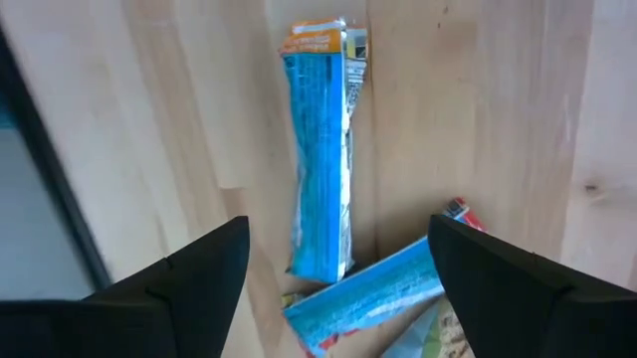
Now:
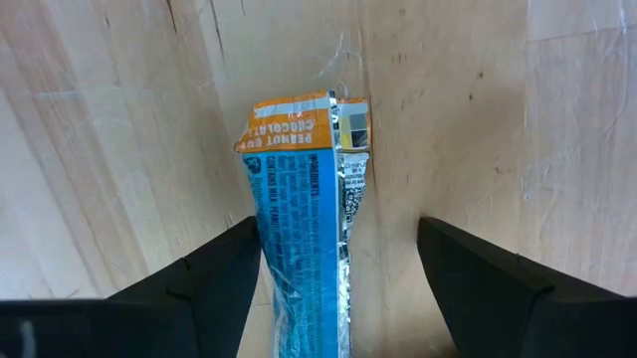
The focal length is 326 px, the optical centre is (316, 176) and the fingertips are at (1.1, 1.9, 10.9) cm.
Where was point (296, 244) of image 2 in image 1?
[315, 114]
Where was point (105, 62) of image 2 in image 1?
out of view
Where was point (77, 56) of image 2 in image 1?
out of view
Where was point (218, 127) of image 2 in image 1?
[267, 47]
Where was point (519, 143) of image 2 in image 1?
[472, 60]
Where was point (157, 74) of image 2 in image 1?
[229, 7]
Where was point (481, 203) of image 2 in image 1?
[446, 106]
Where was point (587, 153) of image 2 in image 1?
[522, 68]
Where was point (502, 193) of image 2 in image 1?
[462, 97]
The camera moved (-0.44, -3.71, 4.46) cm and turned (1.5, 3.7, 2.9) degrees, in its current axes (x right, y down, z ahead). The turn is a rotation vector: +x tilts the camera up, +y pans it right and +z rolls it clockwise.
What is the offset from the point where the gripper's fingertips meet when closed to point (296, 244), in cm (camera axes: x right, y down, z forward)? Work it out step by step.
Match in image 1: (315, 114)
Lens distortion: small
Without the rotation = (315, 114) rotated by (-1.5, -3.7, -2.9) degrees = (291, 123)
Disparity in y = 123 - 244 = -121 px
Pixels from centre = 123 - 176 = -53 px
Depth = (focal length * move down - pixels from centre * move ahead) / disparity = (326 * (-3.71) - (-53) * 4.46) / (-121) = (-1209.46 - (-236.38)) / (-121) = -973.08 / (-121) = 8.0 cm
Right of the camera = (x - centre x) * depth / focal length = (296 - 316) * 8.0 / 326 = -0.5 cm
Down from the camera = (y - centre y) * depth / focal length = (244 - 176) * 8.0 / 326 = 1.7 cm
Offset = (right, down, depth) - fingertips = (-0.5, 1.7, 8.0) - (1.1, 1.9, 10.9) = (-1.6, -0.2, -2.9) cm
Would the fingertips close on that exact spot? maybe
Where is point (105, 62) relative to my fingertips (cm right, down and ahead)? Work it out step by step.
Match in image 1: out of view, so can't triangulate
Depth: about 9.1 cm
Right of the camera = (x - centre x) * depth / focal length = (105 - 316) * 9.1 / 326 = -5.9 cm
Down from the camera = (y - centre y) * depth / focal length = (62 - 176) * 9.1 / 326 = -3.2 cm
Offset = (right, down, depth) - fingertips = (-5.9, -3.2, 9.1) - (1.1, 1.9, 10.9) = (-7.0, -5.1, -1.8) cm
Would the fingertips close on that exact spot? no
